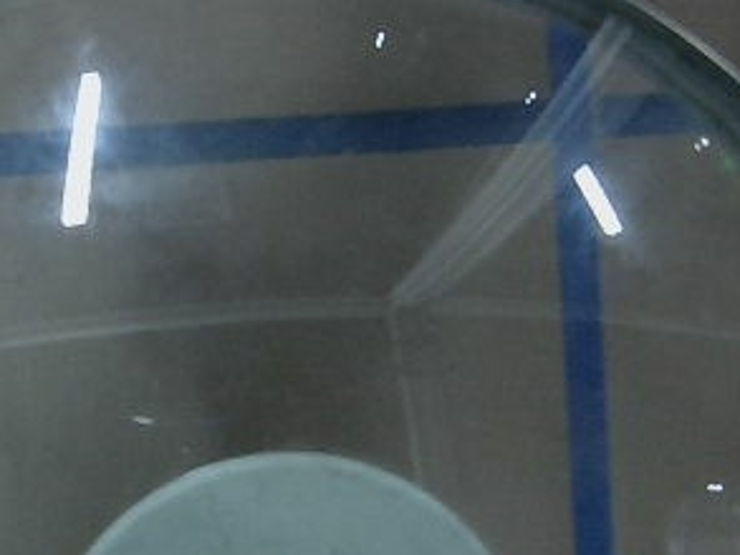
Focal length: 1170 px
[request] How much distance separates the camera from pixel (112, 384)? A rough figure will do.
[reply] Roughly 11in
[request] Camera distance of pixel (354, 66)? A rough figure will do.
[reply] Roughly 11in
[request] please estimate depth for pixel (642, 399)
A rough figure will do.
[reply] Roughly 12in
[request] Give me the direct distance from pixel (642, 399) to pixel (119, 142). A rough figure will do.
[reply] Roughly 6in
[request] Less than 7in from the camera: is that where pixel (119, 142) is? (yes/no)
[reply] No
